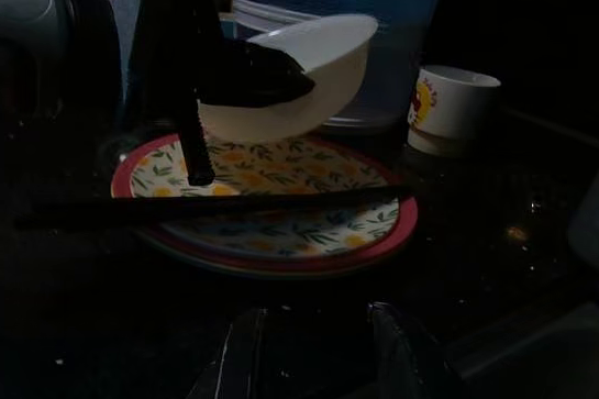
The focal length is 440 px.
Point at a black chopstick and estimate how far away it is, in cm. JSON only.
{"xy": [221, 203], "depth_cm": 27.3}
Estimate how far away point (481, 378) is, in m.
0.27
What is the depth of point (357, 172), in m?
0.36
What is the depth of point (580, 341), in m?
0.31
